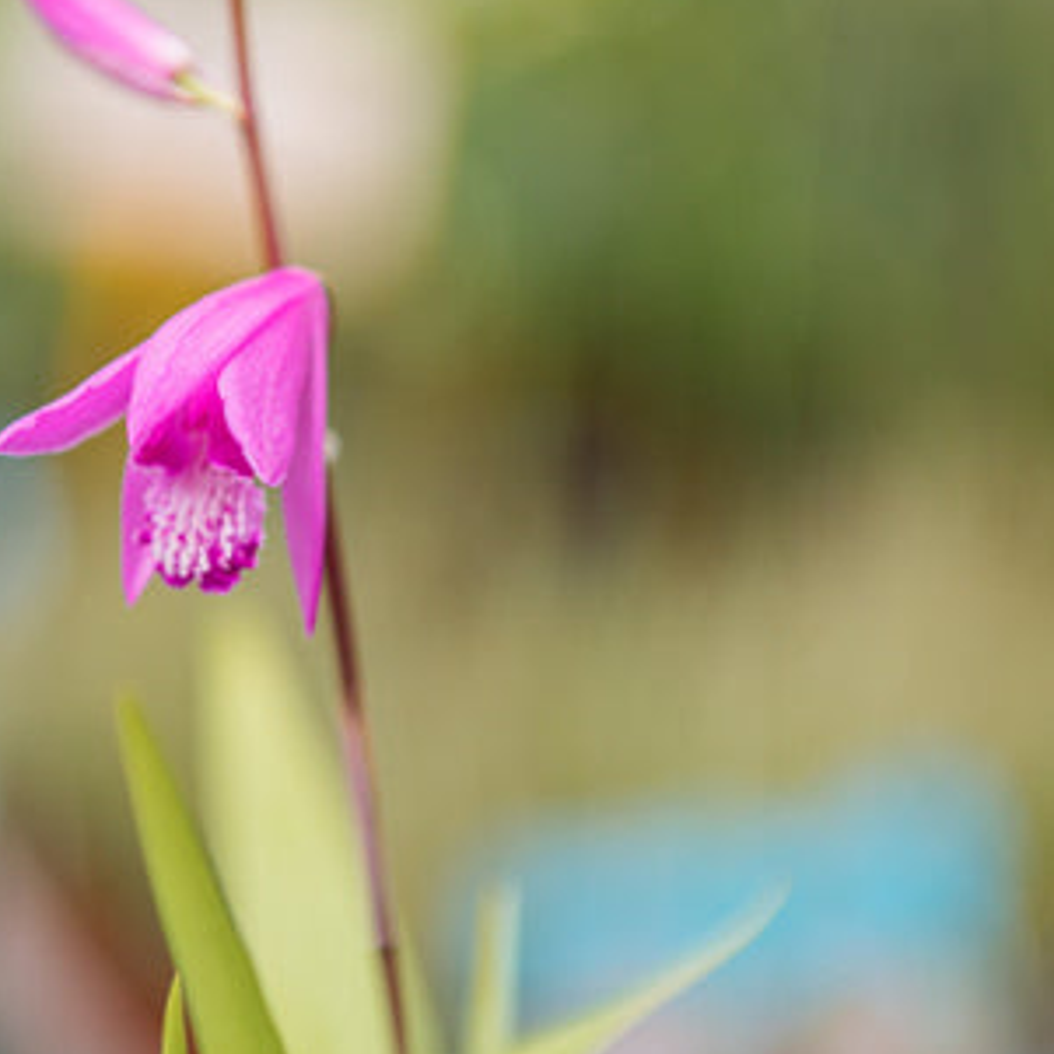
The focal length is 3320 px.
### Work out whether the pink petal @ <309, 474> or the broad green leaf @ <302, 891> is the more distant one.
The broad green leaf

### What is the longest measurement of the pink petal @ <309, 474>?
Roughly 3.2 cm

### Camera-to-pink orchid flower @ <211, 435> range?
Roughly 31.3 cm

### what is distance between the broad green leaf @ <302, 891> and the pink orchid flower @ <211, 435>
Roughly 9.8 cm

